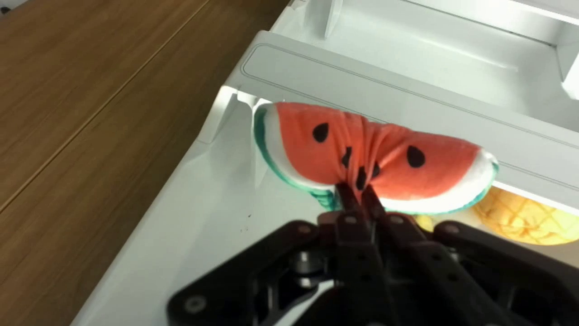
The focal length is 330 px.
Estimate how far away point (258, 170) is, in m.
0.40
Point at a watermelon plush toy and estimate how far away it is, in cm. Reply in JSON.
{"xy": [371, 145], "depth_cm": 16.6}
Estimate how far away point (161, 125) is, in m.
0.63
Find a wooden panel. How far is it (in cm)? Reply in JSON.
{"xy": [90, 104], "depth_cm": 63.6}
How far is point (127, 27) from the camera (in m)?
0.78
